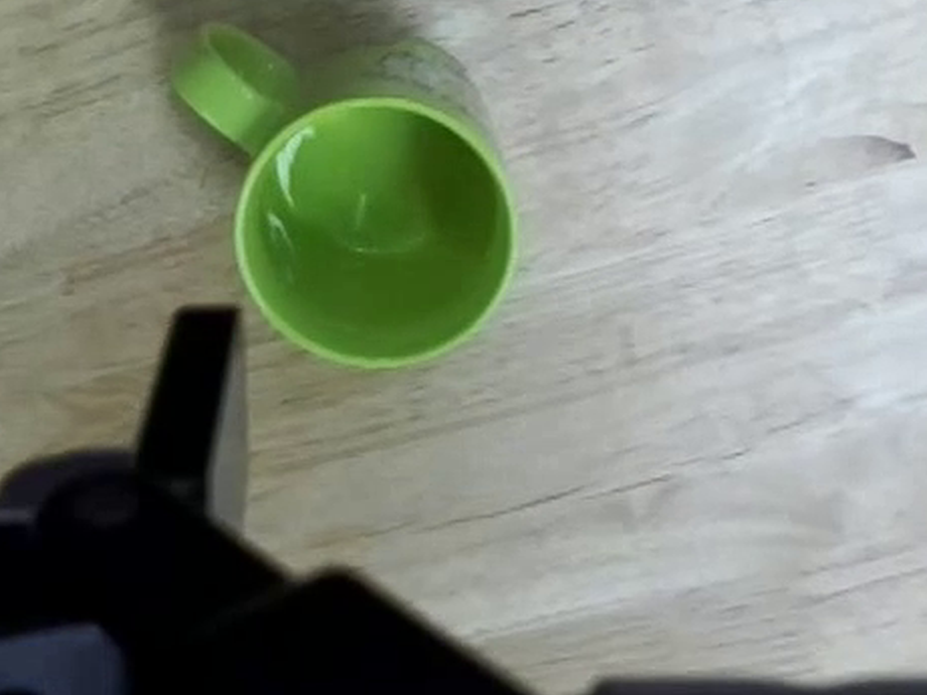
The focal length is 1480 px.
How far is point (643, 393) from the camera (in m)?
0.561
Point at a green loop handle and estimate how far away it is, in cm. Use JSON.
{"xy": [234, 81], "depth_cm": 44.6}
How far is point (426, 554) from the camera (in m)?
0.583
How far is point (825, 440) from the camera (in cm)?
56.7
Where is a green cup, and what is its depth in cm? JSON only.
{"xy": [377, 222], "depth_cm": 53.5}
